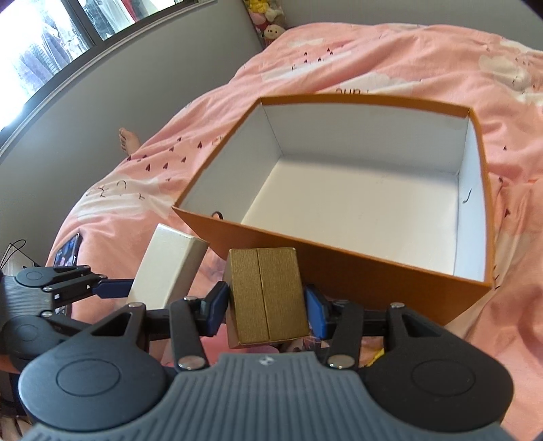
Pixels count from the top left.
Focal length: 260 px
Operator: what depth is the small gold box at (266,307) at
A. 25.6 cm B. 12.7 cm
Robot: B. 12.7 cm
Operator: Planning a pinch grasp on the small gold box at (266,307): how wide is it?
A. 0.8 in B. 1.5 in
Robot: B. 1.5 in
